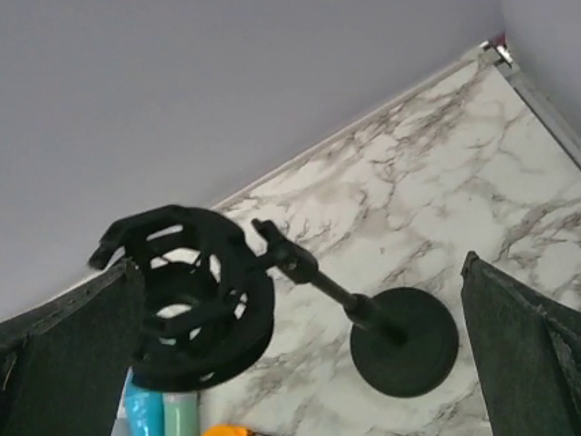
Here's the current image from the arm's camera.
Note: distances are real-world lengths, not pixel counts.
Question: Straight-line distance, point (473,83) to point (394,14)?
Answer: About 13.4 cm

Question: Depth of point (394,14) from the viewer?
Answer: About 57.4 cm

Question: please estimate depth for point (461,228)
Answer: About 56.2 cm

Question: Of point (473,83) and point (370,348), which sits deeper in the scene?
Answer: Point (473,83)

